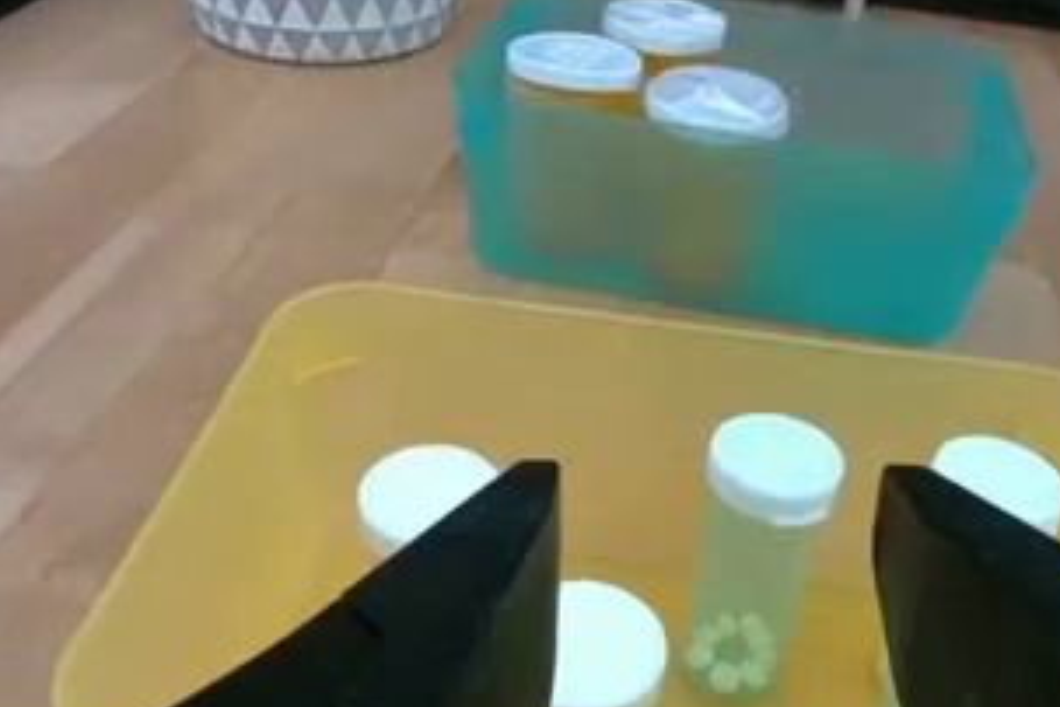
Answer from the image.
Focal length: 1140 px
deeper object, the small bottle at (774, 460) vs the yellow bin at (386, 369)	the yellow bin
the small bottle at (774, 460) aperture needed	0.021 m
